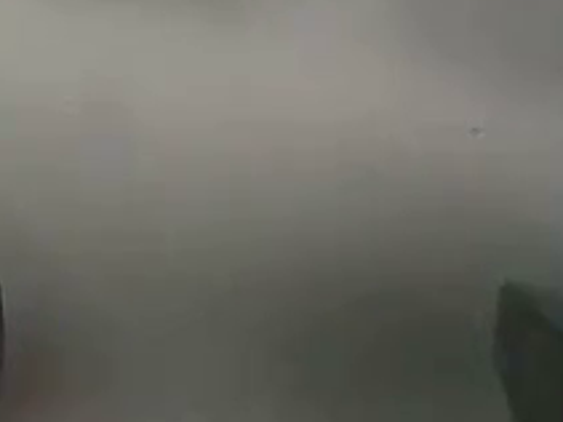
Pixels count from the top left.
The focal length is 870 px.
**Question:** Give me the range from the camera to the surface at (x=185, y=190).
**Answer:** Roughly 21.0 cm.

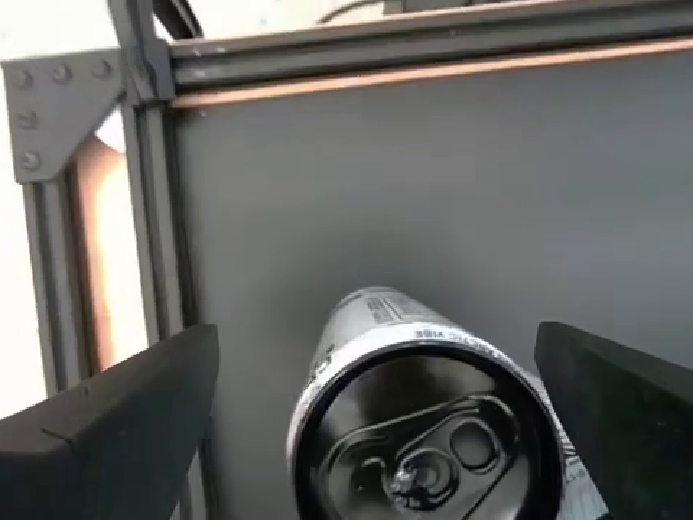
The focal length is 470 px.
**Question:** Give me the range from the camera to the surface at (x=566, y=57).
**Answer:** Roughly 24.2 cm.

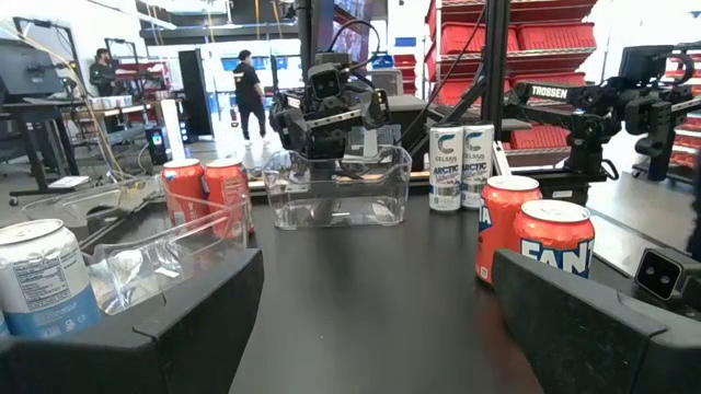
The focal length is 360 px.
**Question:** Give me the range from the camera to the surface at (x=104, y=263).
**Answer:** Roughly 33.9 cm.

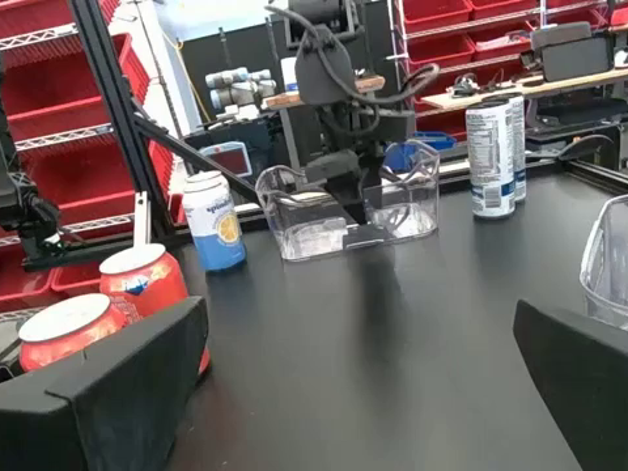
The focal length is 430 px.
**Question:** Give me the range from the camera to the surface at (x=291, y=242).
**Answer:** Roughly 59.1 cm.

